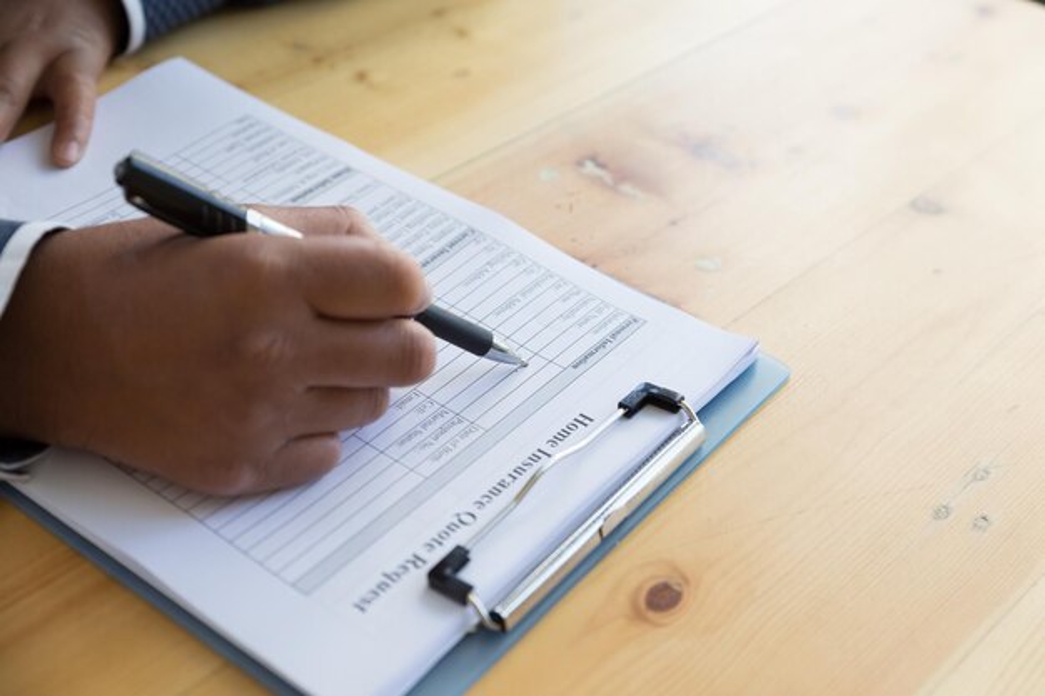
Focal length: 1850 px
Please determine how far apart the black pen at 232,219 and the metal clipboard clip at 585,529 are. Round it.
Approximately 15 centimeters.
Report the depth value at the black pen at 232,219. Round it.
Approximately 59 centimeters.
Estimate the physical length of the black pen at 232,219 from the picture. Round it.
Approximately 14 centimeters.
